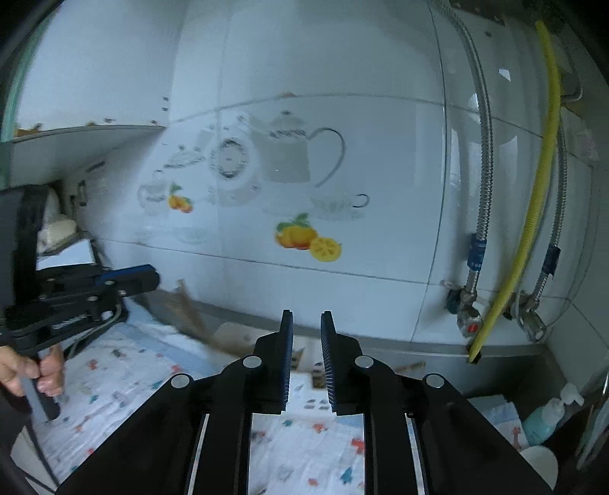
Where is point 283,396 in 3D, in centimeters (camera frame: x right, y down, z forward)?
(-0.7, 4.5, 6.8)

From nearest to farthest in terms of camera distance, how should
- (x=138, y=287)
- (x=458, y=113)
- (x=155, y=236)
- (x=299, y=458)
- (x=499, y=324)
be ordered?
(x=138, y=287) → (x=458, y=113) → (x=299, y=458) → (x=499, y=324) → (x=155, y=236)

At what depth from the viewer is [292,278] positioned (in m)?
0.361

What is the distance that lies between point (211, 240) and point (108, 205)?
1.273 ft

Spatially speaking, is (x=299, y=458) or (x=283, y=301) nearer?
(x=299, y=458)

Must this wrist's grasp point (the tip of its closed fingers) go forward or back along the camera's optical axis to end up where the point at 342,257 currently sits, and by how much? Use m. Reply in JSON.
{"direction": "forward", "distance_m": 0.196}

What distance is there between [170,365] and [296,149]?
47.2 cm

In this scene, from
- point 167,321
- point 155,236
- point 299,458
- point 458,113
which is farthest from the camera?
point 167,321

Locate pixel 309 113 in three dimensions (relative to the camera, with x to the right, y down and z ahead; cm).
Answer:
(0.7, -19.2, 26.6)

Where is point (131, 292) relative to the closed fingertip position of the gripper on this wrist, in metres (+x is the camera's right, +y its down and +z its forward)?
(-0.139, -0.010, 0.020)

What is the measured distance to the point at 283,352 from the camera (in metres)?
0.087

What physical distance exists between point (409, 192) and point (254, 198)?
0.712 ft

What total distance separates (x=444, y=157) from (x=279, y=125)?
0.223 meters

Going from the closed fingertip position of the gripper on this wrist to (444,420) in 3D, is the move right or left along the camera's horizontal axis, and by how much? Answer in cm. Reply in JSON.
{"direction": "right", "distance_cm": 4.0}

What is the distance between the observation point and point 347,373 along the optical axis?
0.077 m

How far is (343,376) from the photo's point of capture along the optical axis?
0.075 m

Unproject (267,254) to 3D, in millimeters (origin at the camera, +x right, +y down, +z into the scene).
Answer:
(-56, -7, 359)

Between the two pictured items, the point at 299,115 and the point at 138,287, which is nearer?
the point at 138,287

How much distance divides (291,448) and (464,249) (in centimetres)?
38.0

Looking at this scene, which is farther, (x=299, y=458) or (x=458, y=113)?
(x=299, y=458)

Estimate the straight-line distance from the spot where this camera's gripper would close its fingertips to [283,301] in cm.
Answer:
25.7

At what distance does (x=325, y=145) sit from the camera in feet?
0.910

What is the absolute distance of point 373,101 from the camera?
238mm

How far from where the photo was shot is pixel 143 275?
0.161m

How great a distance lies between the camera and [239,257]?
1.235 feet

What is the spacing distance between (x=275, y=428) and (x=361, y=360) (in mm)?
324

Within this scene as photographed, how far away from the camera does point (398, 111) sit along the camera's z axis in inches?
9.19
